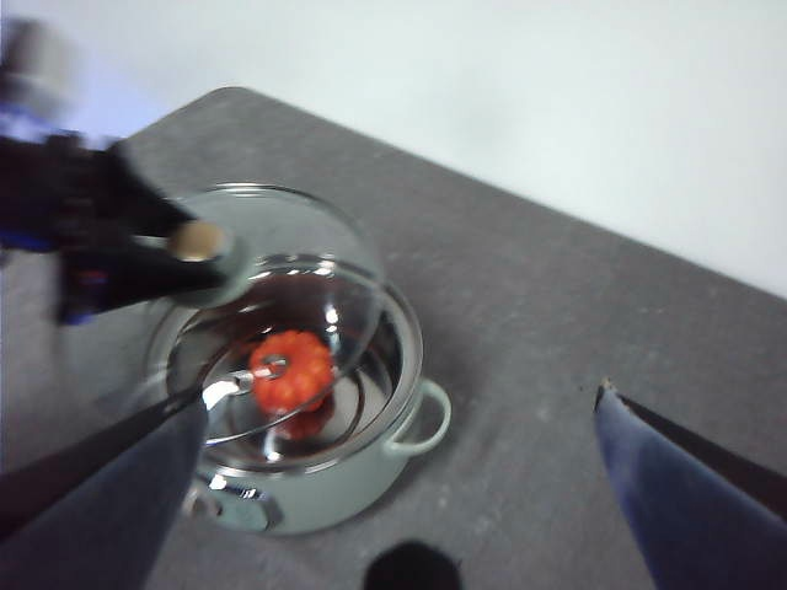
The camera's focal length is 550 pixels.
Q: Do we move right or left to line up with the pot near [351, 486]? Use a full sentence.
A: In the photo, the pot near [351, 486] is found to the left of the gripper.
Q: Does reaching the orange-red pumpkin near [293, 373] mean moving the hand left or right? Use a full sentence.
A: To bring the tool in line with the orange-red pumpkin near [293, 373], nudge it left.
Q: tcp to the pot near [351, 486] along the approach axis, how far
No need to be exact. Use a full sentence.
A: Along where the gripper points, the separation between its tips and the pot near [351, 486] is 10 inches.
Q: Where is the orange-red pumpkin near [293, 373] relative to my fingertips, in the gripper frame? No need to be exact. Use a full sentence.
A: The fingertips will meet the orange-red pumpkin near [293, 373] after a gripper-frame move of 4 inches to the left, 7 inches down and 13 inches forward.
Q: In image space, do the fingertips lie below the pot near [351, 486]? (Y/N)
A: N.
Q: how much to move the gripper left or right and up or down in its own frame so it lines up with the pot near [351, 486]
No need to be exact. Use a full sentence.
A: To line the gripper up with the pot near [351, 486] in its own frame, it should move 2 inches to the left and 9 inches down.
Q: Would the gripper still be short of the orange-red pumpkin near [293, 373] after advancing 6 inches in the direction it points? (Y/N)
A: Y
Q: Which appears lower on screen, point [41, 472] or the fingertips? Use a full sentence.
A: In the image, point [41, 472] appears lower than the fingertips.
